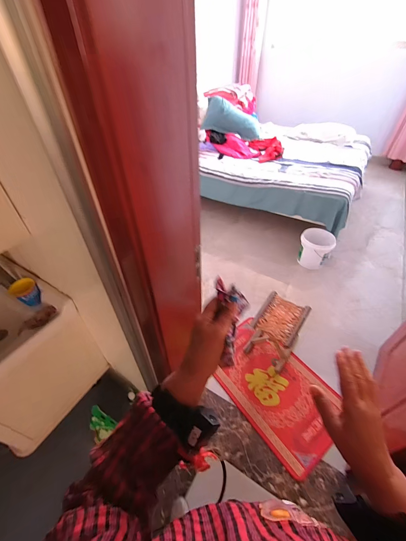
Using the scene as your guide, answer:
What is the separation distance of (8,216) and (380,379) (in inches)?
64.44

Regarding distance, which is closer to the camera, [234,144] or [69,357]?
[69,357]

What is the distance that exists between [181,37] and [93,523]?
0.62m

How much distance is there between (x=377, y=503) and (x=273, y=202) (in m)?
2.07

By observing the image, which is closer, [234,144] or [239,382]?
[239,382]

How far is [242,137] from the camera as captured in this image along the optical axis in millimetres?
2359

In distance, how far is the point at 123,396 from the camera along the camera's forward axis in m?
1.42

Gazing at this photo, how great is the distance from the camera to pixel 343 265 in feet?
6.06

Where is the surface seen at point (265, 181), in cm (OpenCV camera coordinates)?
(48.8, -70.2, 192.1)

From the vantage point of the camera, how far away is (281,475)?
108.4cm

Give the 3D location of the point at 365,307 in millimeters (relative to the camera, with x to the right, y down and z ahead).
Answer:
(1133, 261, 1705)

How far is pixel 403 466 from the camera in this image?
89.7cm

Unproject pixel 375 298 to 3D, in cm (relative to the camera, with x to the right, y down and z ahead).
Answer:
(120.8, 19.9, 171.6)

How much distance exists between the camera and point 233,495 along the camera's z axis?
3.394 ft

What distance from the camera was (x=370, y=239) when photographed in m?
2.25

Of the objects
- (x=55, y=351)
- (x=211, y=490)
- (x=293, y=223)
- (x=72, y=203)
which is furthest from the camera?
(x=293, y=223)

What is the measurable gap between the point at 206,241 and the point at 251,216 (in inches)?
18.62

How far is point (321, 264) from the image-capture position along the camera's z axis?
6.178 ft

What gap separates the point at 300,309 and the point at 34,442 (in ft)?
4.31

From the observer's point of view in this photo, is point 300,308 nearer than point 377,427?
No

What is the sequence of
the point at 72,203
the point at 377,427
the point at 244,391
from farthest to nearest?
the point at 244,391 > the point at 72,203 > the point at 377,427

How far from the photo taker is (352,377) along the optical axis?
35.7 centimetres

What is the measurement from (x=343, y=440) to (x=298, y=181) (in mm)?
1980
